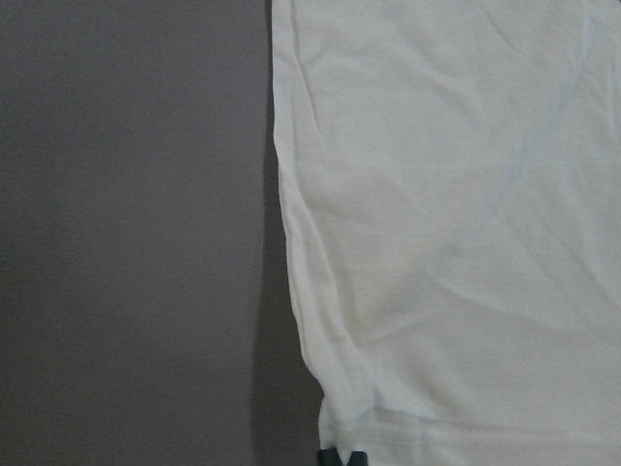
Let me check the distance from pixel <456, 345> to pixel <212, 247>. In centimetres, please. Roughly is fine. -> ~11 centimetres
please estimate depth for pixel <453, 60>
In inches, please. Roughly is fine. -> ~9 inches
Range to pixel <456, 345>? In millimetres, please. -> ~197 millimetres
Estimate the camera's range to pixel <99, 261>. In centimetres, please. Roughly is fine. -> ~19 centimetres
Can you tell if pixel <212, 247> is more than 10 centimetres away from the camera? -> yes
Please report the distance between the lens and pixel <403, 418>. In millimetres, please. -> ~185 millimetres
